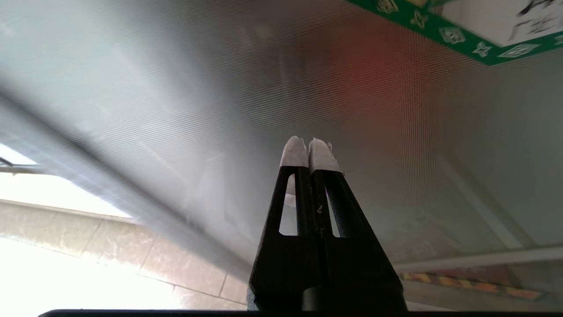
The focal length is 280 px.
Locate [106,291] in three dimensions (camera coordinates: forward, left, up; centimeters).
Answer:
(171.2, 108.3, -80.3)

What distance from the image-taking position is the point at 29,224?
2.435 m

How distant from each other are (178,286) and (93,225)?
1.053 meters

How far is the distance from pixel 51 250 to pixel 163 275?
119.8cm

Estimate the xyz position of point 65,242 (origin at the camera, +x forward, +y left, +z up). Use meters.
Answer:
(2.124, 1.659, -0.627)

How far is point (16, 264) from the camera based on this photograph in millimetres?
2195

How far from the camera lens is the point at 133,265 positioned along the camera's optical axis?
5.733 ft

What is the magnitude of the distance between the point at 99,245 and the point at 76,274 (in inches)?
8.69

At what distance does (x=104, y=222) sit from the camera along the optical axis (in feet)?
6.805

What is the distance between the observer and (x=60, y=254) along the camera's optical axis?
2.070 m

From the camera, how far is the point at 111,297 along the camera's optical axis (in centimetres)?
167.1

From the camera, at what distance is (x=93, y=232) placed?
6.752ft

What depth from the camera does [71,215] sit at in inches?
89.56

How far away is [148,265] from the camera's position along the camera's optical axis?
5.587 ft

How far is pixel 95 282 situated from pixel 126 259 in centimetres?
24.0

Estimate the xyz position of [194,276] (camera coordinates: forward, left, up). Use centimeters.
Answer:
(154.7, 49.3, -64.1)
